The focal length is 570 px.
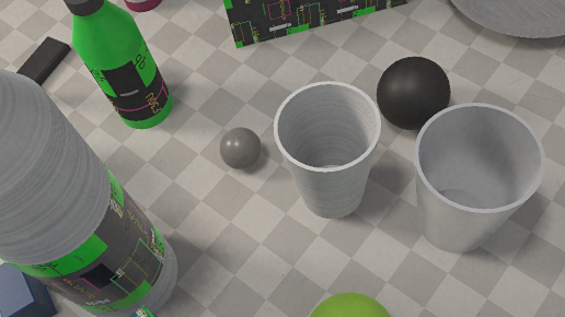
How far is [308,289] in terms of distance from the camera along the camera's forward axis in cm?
47.8

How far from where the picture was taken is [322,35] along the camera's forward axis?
0.615m

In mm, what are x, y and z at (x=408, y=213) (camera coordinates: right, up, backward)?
(113, -49, -502)

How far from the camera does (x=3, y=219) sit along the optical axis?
0.972 feet

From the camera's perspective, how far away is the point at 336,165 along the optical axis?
0.530 metres

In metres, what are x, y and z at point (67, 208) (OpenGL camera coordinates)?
(-0.122, -0.028, -0.324)

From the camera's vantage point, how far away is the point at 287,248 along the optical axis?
0.499 meters

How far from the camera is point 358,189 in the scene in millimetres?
465

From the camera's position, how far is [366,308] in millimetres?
405

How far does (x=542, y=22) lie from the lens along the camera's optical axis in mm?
582

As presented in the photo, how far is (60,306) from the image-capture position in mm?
497

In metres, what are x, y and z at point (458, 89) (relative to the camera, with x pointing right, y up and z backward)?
(0.173, 0.068, -0.562)
